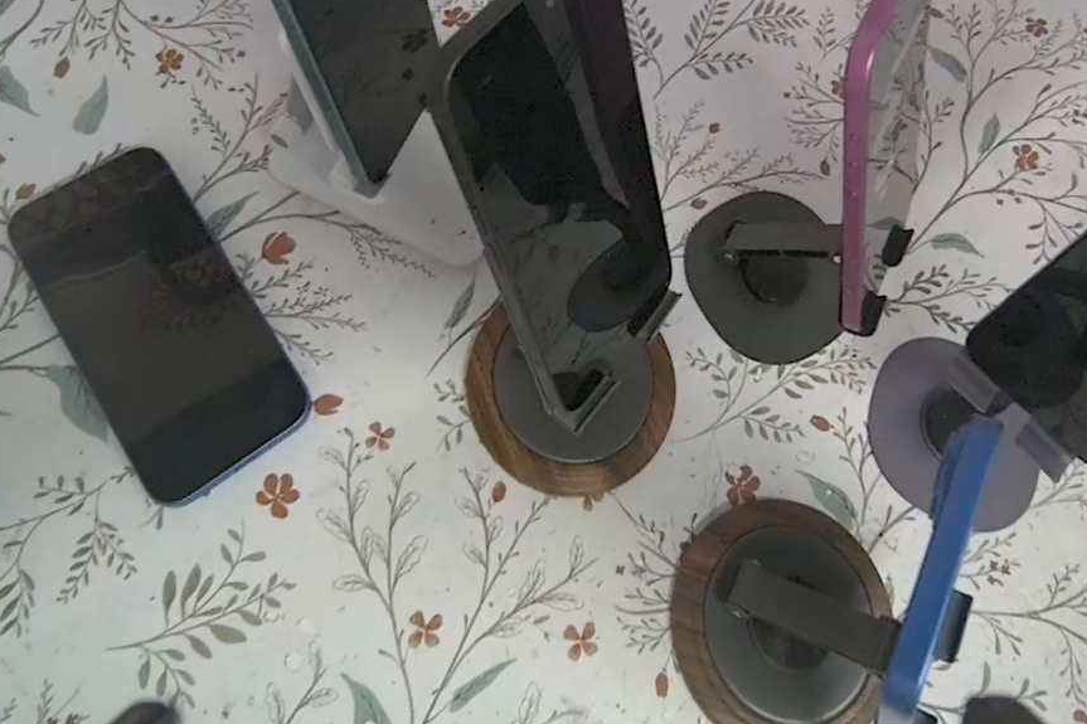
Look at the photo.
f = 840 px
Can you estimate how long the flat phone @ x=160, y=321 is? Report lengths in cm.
Based on the photo, the length of the flat phone @ x=160, y=321 is estimated at 14.7cm.
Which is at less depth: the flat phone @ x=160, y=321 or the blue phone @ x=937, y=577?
Comparing how far the flat phone @ x=160, y=321 and the blue phone @ x=937, y=577 are from the camera, the nearer is the blue phone.
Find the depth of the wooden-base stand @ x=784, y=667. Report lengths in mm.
The range from the camera to the wooden-base stand @ x=784, y=667 is 336mm.
